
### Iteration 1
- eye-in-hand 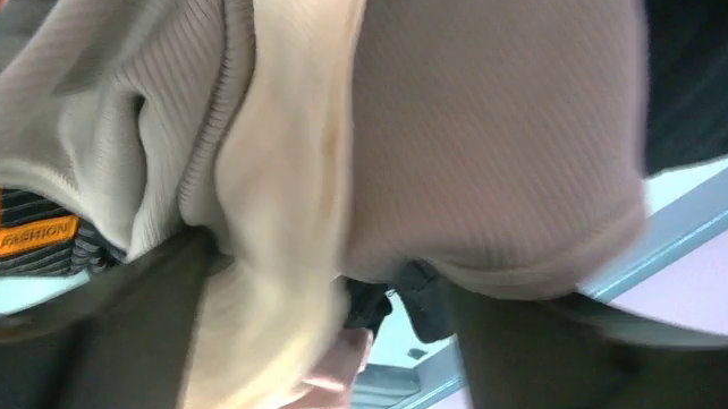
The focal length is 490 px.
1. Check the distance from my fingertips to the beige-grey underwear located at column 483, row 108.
8.0 centimeters

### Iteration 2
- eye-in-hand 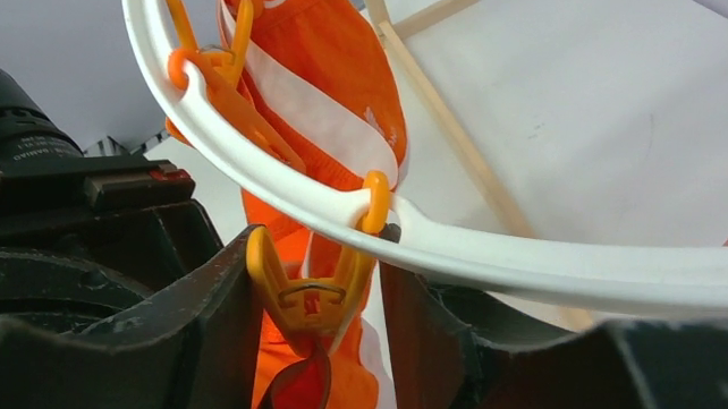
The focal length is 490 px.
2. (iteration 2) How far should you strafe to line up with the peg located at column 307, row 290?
left 0.3 centimeters
